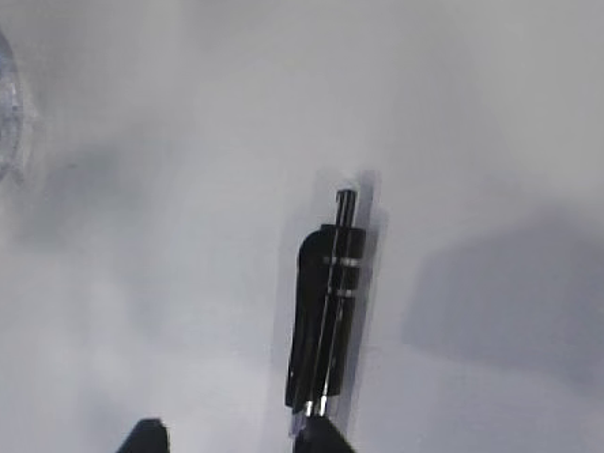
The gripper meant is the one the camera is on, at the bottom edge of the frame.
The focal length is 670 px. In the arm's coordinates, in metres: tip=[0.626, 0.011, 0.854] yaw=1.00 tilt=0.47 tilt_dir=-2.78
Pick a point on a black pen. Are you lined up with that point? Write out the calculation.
Black pen: at (331, 250)
Where the gripper would land: (299, 366)
Gap right in the picture ≈ 0.006 m
Gap up in the picture ≈ 0.029 m
Picture right, in the arm's axes = (cos(yaw), sin(yaw)) = (cos(1.00), sin(1.00)) = (0.540, 0.841)
Picture up, in the arm's axes = (-sin(yaw), cos(yaw)) = (-0.841, 0.540)
Move = gap right × picture right + gap up × picture up = 0.006 × (0.540, 0.841) + 0.029 × (-0.841, 0.540) = (-0.021, 0.021) m
Target = tip + move = (0.626, 0.011) + (-0.021, 0.021) = (0.605, 0.032) m
Length of the move = √((-0.021)² + 0.021²) = 0.030 m
Lined up (within 0.02 m)? 0.030 ≥ 0.02, so no
